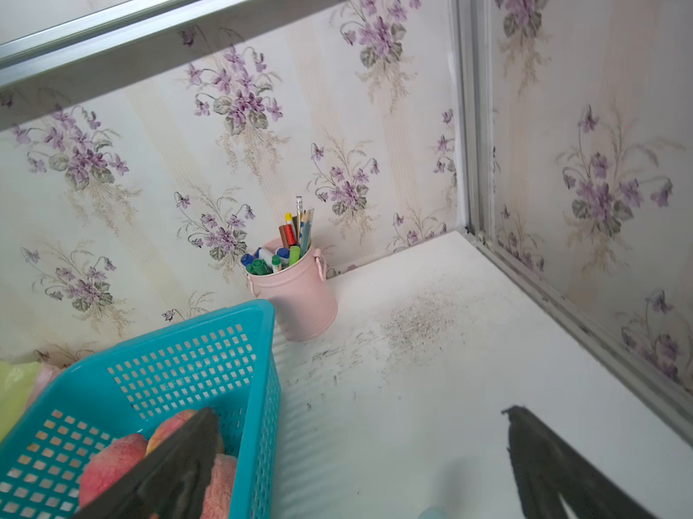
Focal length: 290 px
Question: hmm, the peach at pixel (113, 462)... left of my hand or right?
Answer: Left, that's it.

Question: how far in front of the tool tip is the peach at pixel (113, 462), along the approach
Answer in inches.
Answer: About 4.0 inches.

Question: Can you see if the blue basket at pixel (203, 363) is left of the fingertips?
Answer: Yep

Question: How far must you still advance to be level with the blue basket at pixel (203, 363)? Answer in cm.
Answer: Roughly 19.9 centimetres ahead of the tips.

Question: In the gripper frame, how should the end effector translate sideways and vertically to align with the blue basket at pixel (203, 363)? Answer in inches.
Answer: You'd move 7.5 inches to the left and 7.0 inches down.

